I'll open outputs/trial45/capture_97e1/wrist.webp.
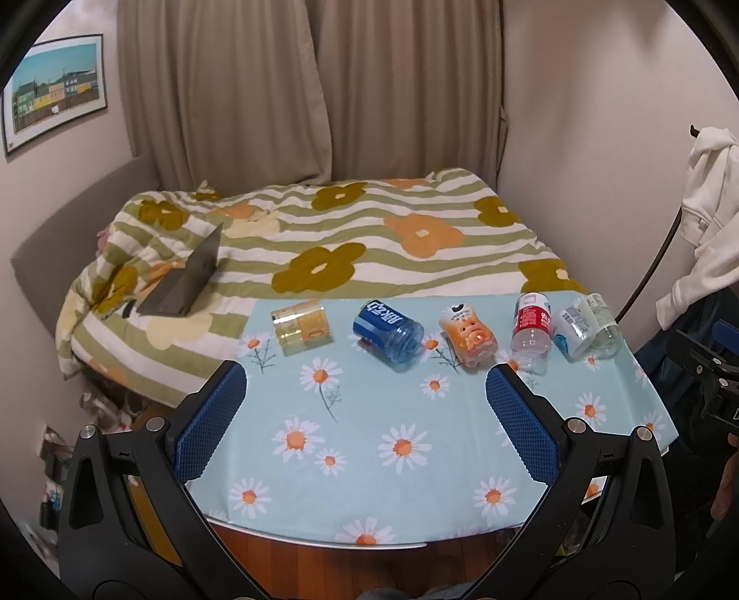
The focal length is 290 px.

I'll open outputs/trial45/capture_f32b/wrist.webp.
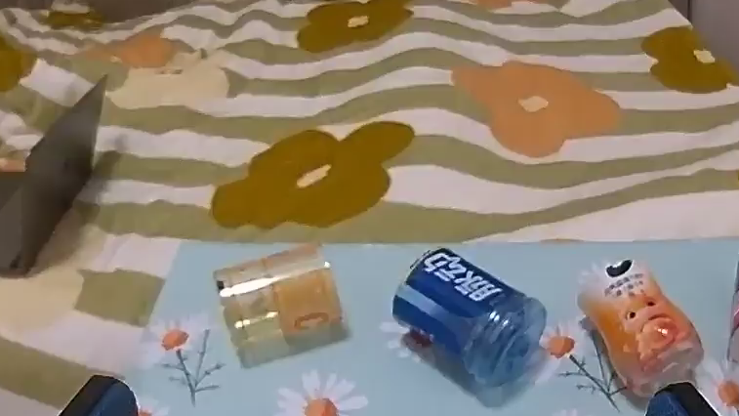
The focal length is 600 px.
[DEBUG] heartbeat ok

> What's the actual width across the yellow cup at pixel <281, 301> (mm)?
80 mm
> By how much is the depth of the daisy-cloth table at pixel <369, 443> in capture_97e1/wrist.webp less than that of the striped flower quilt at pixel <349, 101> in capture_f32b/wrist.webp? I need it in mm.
707 mm
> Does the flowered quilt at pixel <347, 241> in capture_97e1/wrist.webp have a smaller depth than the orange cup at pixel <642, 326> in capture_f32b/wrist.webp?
no
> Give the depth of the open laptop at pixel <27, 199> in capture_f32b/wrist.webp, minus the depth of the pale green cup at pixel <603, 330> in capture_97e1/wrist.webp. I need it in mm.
343 mm
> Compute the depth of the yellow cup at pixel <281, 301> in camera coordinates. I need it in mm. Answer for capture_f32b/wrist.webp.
398 mm
